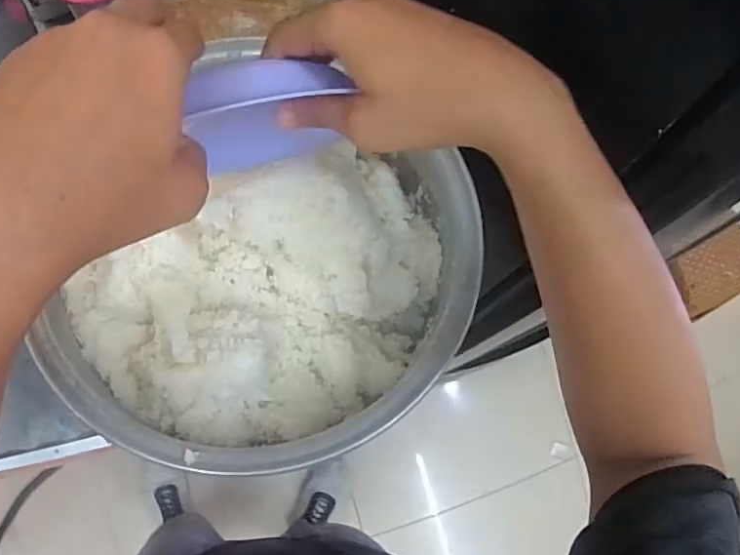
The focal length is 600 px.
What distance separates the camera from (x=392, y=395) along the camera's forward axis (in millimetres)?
404

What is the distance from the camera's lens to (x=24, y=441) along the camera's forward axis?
0.568 metres

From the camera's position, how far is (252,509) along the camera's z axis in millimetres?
1396

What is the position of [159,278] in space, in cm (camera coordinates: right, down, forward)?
(-16.3, 0.0, 44.7)

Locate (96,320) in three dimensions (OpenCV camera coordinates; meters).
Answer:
(-0.221, 0.034, 0.451)

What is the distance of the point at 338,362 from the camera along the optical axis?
477mm

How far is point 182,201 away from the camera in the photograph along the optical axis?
0.675 ft

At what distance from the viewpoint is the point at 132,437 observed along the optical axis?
14.24 inches

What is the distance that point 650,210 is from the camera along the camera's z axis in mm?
1112

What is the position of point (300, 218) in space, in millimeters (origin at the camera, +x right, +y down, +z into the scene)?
(-52, -44, 447)

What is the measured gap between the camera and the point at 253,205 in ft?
1.432

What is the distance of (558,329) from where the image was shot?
30.8 cm
